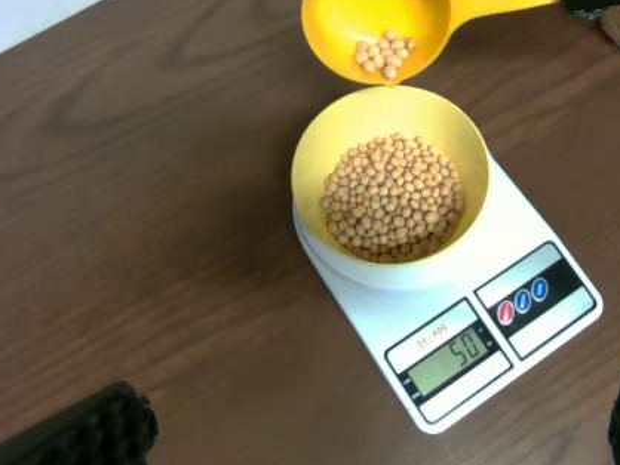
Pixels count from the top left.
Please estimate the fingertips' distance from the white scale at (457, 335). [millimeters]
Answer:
232
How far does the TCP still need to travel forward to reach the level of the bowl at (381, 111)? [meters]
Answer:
0.257
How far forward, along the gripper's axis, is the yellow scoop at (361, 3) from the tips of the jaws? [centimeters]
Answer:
17.1
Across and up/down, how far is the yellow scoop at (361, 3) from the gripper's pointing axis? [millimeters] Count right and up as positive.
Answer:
-10, 72
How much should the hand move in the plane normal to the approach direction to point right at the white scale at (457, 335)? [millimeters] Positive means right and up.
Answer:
49, -126
